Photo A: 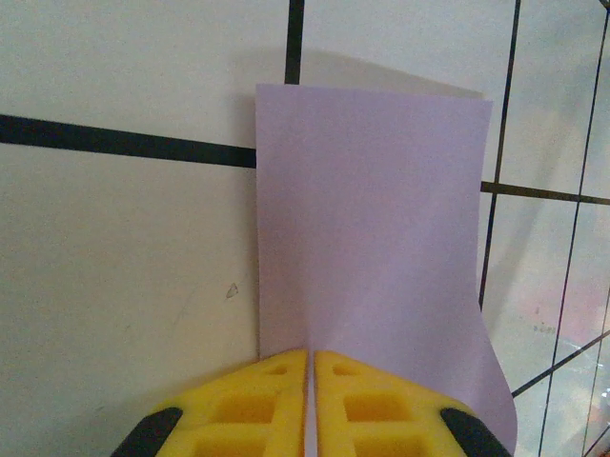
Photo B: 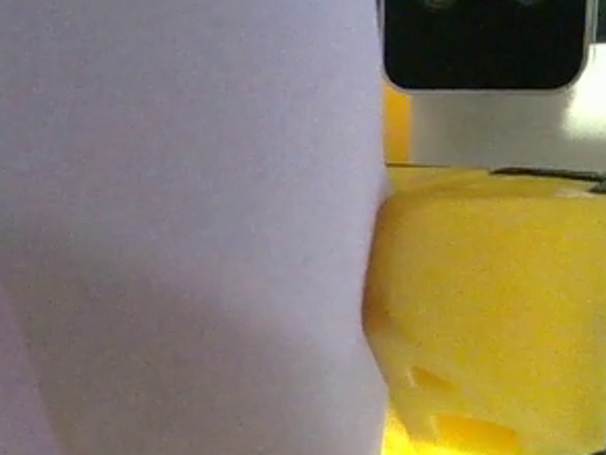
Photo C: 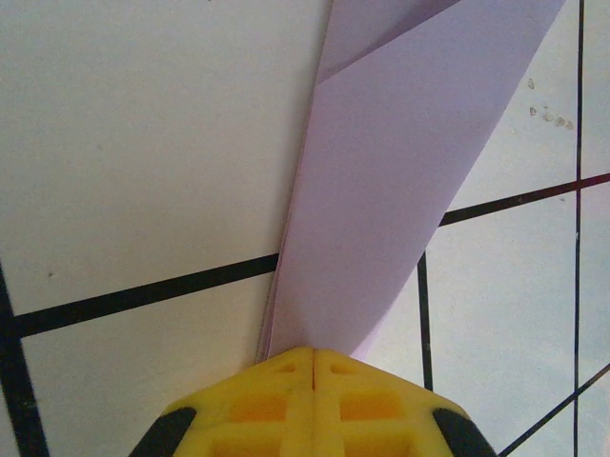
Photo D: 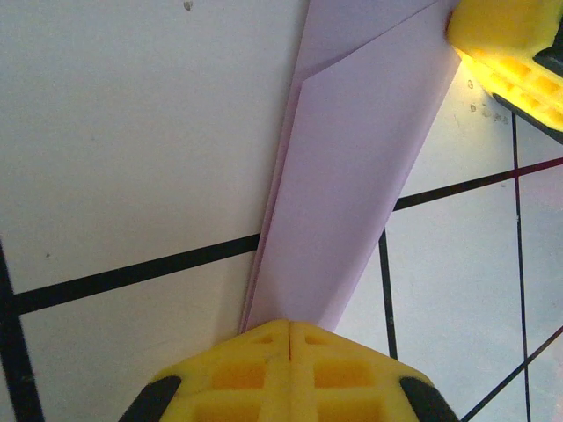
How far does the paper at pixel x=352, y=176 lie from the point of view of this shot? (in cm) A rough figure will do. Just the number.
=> 11
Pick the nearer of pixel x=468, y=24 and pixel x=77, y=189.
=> pixel x=77, y=189
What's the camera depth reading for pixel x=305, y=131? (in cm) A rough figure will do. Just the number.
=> 10
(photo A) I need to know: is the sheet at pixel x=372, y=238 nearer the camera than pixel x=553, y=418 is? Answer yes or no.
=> yes
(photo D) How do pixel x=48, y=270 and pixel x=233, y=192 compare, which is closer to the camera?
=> pixel x=48, y=270
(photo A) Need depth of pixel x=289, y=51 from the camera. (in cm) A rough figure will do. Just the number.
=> 8
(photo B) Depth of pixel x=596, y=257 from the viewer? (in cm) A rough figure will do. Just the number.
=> 10
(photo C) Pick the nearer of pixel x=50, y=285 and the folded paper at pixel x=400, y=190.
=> pixel x=50, y=285
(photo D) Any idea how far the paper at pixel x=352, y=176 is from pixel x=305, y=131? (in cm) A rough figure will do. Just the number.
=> 2
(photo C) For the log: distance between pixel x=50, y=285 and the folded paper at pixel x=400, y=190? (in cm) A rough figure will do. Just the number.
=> 9
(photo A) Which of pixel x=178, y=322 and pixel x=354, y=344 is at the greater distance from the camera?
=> pixel x=354, y=344
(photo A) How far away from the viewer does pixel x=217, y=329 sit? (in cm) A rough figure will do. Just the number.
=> 8
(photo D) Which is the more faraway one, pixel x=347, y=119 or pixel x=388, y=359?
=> pixel x=347, y=119
